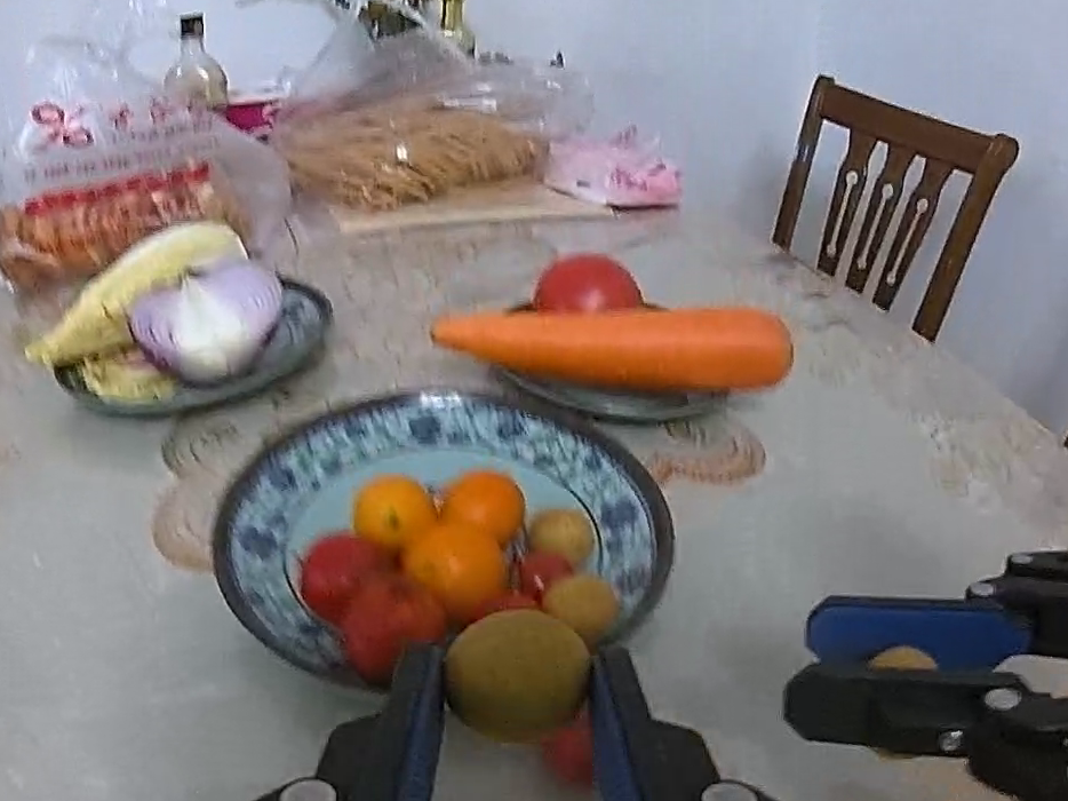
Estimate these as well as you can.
- Suppose the larger red fruit located at (395, 615) and the red tomato located at (579, 284) were shifted, keeping their distances from the camera, so it looked straight through both. Which would be at the back, the red tomato located at (579, 284) or the larger red fruit located at (395, 615)?
- The red tomato
- Which way, right or left, would the larger red fruit located at (395, 615) travel in the picture if someone kicked it straight at the carrot?
- Right
- If the carrot and the larger red fruit located at (395, 615) traded places in a tray, with the carrot moving to where the larger red fruit located at (395, 615) is, which way in the image would the carrot move, left or right?
- Left
- If pixel rows were numbered from the bottom of the photo upward, which of the small red fruit located at (540, 569) or the carrot would sit on a lower-numbered row?
- The small red fruit
- Suppose we store range-from-camera for the red tomato located at (579, 284) and the larger red fruit located at (395, 615). Which gets the minimum of the two ranges, the red tomato located at (579, 284) or the larger red fruit located at (395, 615)?
- The larger red fruit
